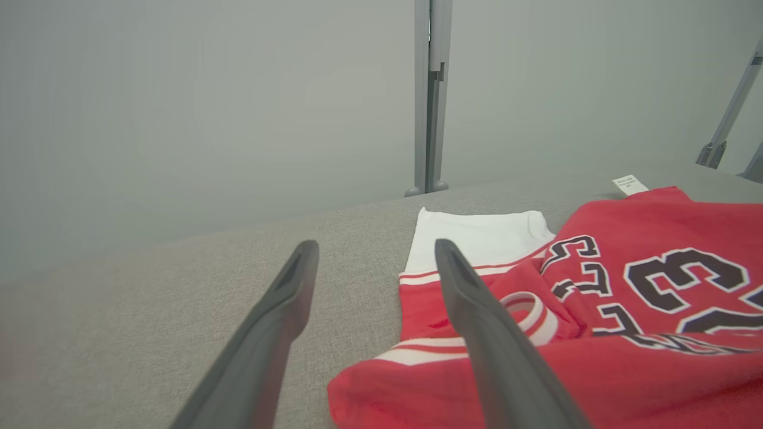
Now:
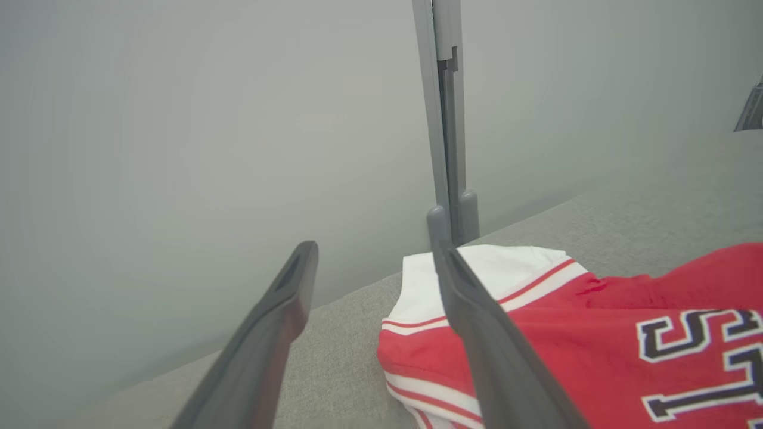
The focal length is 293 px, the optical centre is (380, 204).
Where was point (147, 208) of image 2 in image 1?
[199, 134]
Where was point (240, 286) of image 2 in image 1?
[249, 215]
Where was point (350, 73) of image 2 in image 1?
[363, 68]
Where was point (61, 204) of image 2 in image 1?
[142, 117]
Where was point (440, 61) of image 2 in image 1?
[430, 71]
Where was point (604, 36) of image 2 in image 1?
[562, 77]
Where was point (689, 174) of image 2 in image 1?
[588, 171]
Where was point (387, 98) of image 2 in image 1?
[387, 91]
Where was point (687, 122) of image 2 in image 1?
[637, 162]
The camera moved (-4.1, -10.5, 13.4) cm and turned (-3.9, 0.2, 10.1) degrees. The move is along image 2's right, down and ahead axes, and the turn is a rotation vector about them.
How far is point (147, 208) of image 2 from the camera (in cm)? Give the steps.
Same point in image 1: (199, 134)
Lens distortion: small
With the camera's turn undone = (199, 134) rotated by (3.9, -0.2, -10.1) degrees = (183, 146)
Parallax in y = 146 - 208 = -62 px
Pixels from centre = 146 - 204 = -58 px
Depth = (focal length × move down - pixels from centre × move ahead) / parallax = (293 × (-10.5) - (-58) × 13.4) / (-62) = (-3076.5 - (-777.2)) / (-62) = -2299.3 / (-62) = 37.1 cm
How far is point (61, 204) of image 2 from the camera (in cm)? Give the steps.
Same point in image 1: (142, 117)
Lens distortion: too large to triangulate
Depth by eye ≈ 32.6 cm
